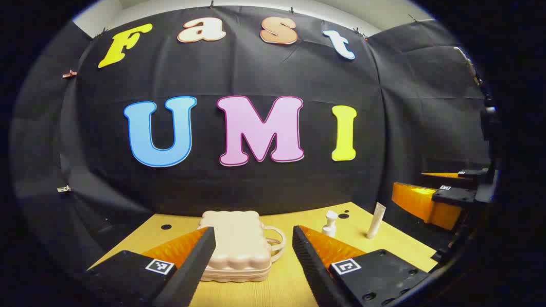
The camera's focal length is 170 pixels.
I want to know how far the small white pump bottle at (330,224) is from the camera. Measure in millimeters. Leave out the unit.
445
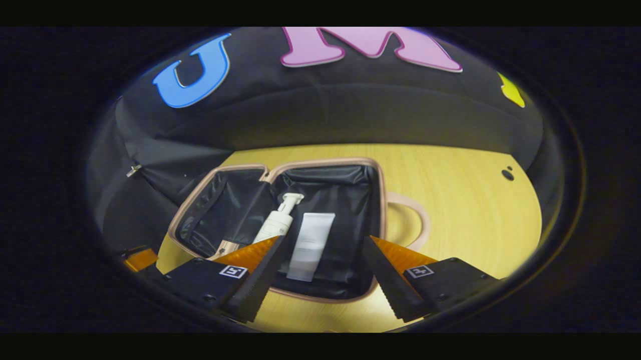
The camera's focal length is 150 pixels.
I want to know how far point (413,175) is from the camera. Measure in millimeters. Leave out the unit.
296
